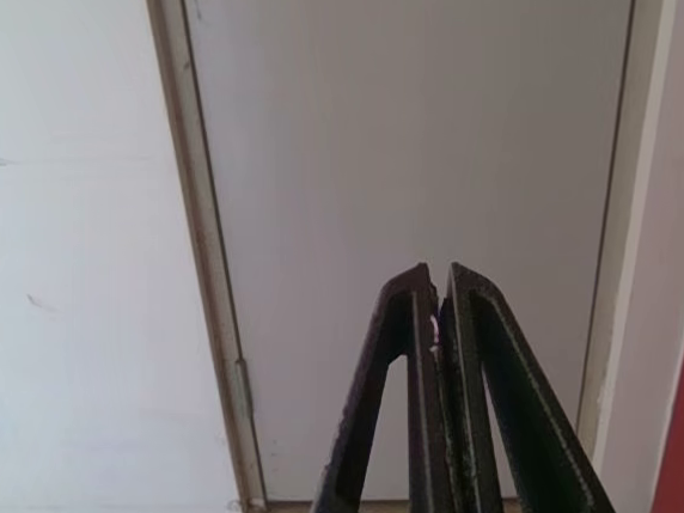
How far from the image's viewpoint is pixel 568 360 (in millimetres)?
1139

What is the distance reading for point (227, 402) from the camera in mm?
1203

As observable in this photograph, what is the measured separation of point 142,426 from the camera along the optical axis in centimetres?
122.5

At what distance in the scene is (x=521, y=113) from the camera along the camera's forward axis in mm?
965

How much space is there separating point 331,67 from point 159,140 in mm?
232

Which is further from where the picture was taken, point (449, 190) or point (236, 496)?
point (236, 496)

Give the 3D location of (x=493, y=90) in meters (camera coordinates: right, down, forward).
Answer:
(0.186, -0.200, 0.955)

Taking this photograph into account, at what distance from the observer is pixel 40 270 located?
3.599 ft

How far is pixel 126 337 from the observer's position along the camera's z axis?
1143 mm

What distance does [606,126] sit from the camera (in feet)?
3.168

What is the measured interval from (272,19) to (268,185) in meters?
0.211

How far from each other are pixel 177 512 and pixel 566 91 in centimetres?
92.4

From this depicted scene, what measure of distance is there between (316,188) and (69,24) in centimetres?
34.8

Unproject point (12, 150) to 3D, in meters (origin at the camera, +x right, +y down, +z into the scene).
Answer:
(-0.415, -0.133, 1.012)

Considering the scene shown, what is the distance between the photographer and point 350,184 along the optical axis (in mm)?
1027

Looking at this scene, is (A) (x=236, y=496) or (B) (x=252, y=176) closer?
(B) (x=252, y=176)

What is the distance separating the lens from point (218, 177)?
3.404ft

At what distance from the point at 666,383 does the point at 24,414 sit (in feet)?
3.239

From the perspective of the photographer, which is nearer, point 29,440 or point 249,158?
point 249,158

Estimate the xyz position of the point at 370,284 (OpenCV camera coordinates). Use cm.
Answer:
(4.2, 4.0, 108.4)

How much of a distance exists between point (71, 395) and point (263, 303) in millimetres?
351
